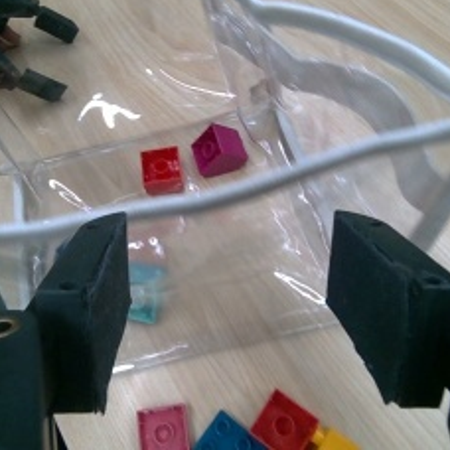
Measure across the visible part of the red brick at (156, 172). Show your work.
Real size: about 3.2 cm
Edge pixels: (141, 175), (180, 168)
Apparent size = sqrt((180 - 141)^2 + (175 - 168)^2) = 40 px
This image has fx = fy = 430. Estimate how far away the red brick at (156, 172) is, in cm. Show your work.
Distance from the camera = focal length * real size / apparent size = 430 * 3.2 / 40 = 34.4 cm
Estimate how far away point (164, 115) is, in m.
0.395
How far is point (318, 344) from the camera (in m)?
0.297
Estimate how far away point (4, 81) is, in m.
0.377
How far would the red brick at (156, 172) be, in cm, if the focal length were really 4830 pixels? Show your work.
Distance from the camera = focal length * real size / apparent size = 4830 * 3.2 / 40 = 386.4 cm
